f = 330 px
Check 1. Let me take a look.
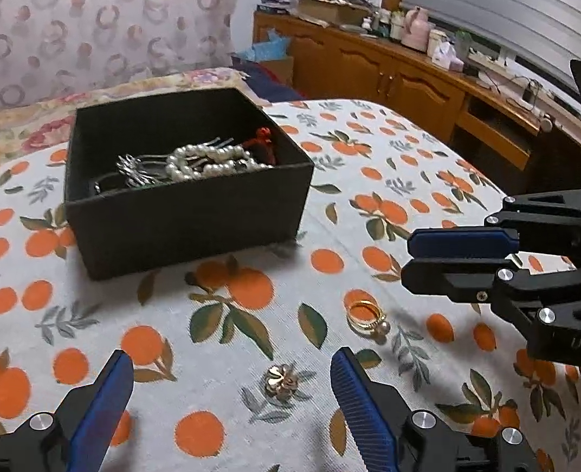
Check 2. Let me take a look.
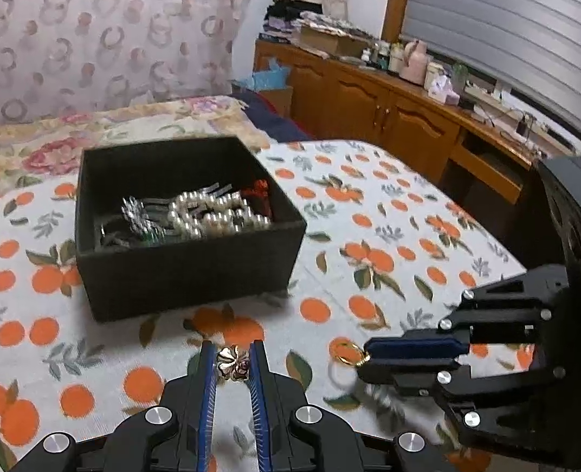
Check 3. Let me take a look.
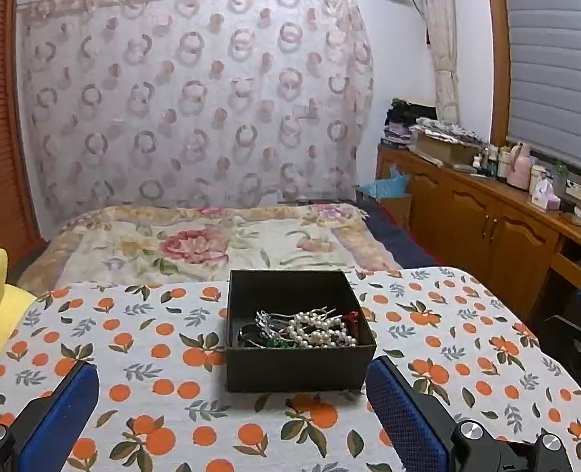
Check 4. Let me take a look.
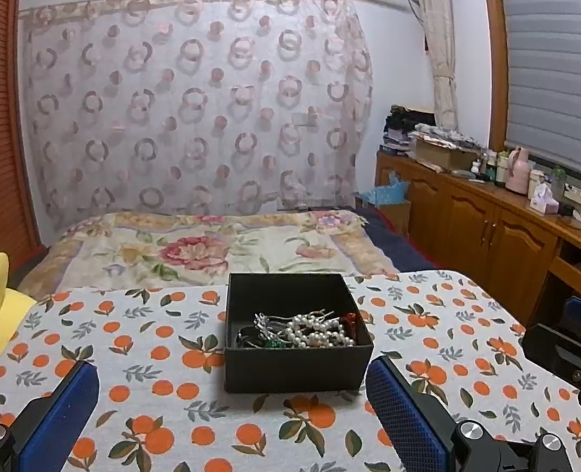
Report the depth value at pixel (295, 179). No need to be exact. 90 inches
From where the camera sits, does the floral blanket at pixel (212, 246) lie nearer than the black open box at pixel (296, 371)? no
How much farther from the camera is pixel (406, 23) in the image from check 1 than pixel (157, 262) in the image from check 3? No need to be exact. 15 inches
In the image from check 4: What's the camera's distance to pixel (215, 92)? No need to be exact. 77 inches
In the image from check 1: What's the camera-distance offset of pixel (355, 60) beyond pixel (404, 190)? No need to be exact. 48 inches
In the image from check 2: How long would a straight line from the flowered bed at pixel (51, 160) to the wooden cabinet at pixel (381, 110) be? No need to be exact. 55 inches
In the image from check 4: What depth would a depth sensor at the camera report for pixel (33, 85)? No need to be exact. 60 inches
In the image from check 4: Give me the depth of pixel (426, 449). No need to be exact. 3 inches
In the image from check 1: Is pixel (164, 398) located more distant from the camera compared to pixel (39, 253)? no
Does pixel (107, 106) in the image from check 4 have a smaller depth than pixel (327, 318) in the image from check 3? no
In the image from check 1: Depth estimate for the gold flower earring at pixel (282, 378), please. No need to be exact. 6 inches
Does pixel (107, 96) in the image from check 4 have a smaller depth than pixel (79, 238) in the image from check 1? no
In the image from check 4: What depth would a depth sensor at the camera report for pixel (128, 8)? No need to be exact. 62 inches
